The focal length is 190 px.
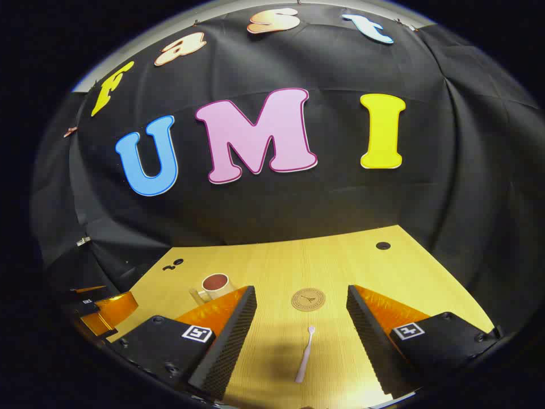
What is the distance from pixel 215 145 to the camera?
529 millimetres

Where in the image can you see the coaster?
(308, 299)

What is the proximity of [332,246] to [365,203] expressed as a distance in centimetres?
21.7

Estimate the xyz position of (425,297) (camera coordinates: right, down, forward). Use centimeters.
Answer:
(36.5, 25.9, 26.9)

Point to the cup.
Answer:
[216,285]

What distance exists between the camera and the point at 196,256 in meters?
0.687

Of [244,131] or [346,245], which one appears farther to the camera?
[346,245]

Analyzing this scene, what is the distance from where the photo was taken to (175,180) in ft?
1.937

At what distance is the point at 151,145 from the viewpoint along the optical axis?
1.706 ft

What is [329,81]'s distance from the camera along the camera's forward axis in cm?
42.1

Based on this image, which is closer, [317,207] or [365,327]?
[365,327]

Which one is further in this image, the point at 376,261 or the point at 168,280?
the point at 168,280

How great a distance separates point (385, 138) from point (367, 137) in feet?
0.227

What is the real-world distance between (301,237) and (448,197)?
2.163 feet

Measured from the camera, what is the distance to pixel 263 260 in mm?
615

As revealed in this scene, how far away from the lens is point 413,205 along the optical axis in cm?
57.7

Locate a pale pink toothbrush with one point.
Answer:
(306, 353)

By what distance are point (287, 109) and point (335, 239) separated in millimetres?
546

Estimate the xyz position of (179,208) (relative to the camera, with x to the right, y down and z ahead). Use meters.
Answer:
(-0.367, 0.014, 0.654)

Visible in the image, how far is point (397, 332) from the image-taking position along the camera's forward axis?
0.052 m
